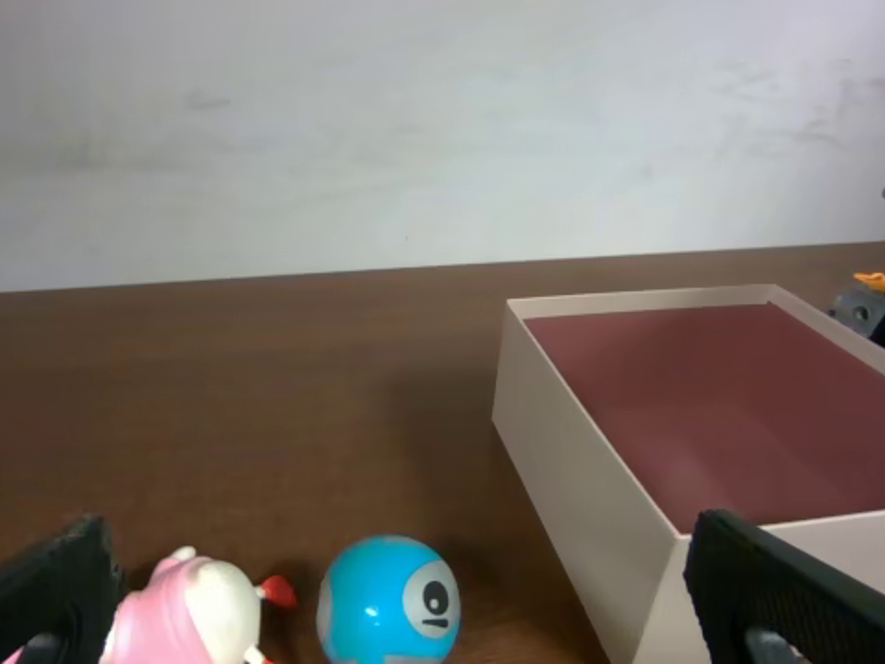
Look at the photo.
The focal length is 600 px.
Input: Is the separation between the blue ball and the tool tip below 8 cm? Reply YES or NO.
Output: NO
Input: What depth does the camera see the pink duck toy at? Tell me briefly.
Output: 22.7 cm from the camera.
Input: How far do I shift left or right to line up with the pink duck toy? Tell me briefly.
Output: Maybe 8.3 cm left.
